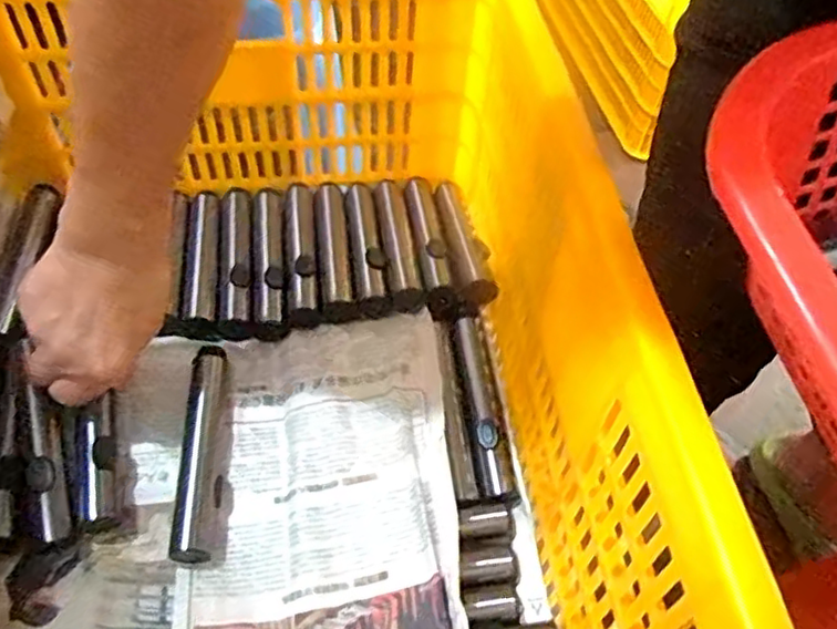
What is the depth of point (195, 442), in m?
0.483
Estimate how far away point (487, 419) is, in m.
0.520
